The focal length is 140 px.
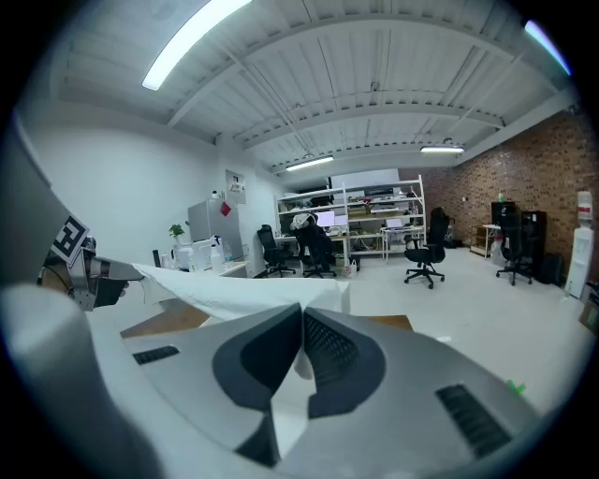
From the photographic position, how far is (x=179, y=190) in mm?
1532

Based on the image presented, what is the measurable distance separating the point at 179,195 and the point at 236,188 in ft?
3.24

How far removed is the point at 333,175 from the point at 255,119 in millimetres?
2676

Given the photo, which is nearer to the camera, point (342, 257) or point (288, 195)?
point (342, 257)

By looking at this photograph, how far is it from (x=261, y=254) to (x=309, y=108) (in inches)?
112.57

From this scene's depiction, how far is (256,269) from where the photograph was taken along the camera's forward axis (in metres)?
2.74

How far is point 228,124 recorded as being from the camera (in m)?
1.83

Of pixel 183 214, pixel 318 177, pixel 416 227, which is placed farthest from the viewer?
pixel 318 177

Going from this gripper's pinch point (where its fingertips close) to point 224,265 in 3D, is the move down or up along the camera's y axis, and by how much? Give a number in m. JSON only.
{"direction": "down", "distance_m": 0.188}

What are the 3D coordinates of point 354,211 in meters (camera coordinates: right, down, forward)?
(1.268, -0.627, 3.251)

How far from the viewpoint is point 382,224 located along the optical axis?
342.1 centimetres

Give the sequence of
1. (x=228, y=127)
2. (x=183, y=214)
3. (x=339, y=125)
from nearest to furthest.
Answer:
1. (x=183, y=214)
2. (x=228, y=127)
3. (x=339, y=125)

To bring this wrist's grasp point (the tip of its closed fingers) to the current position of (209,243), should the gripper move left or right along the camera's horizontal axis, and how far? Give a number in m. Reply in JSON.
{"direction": "left", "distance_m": 0.799}

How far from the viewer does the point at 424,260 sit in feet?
5.31

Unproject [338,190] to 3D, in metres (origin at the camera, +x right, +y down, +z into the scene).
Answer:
(0.913, -1.185, 3.351)

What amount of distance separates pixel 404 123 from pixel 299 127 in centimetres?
209.0

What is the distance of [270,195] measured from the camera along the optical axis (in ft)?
12.60

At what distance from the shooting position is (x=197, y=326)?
40.2 cm

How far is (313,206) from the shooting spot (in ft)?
12.75

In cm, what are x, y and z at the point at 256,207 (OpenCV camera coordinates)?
(-96.1, -65.6, 289.8)

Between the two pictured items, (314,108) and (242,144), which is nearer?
(314,108)

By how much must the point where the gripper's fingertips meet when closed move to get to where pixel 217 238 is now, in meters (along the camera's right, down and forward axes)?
(-0.651, -0.051, 0.898)

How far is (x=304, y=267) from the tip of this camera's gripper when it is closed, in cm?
289.3

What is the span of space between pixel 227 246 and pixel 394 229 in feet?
9.94

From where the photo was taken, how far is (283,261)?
2.83 m

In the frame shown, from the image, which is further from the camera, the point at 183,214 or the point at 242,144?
the point at 242,144

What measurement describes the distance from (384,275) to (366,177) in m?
4.30
